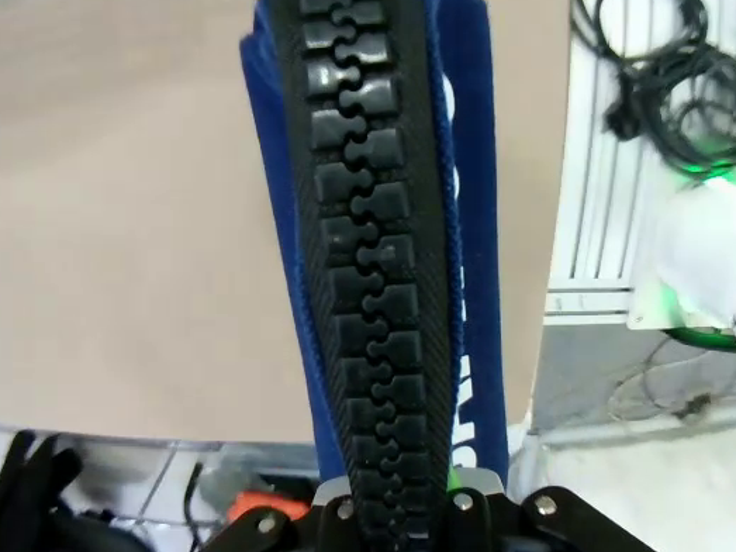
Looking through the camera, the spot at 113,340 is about 41.2 cm away.
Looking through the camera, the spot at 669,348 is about 152.0 cm away.
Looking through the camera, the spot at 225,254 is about 37.9 cm away.
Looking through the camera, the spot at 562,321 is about 56.6 cm away.
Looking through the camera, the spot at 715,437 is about 158.6 cm away.
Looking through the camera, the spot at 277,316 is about 40.1 cm away.
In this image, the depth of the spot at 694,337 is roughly 51.1 cm.
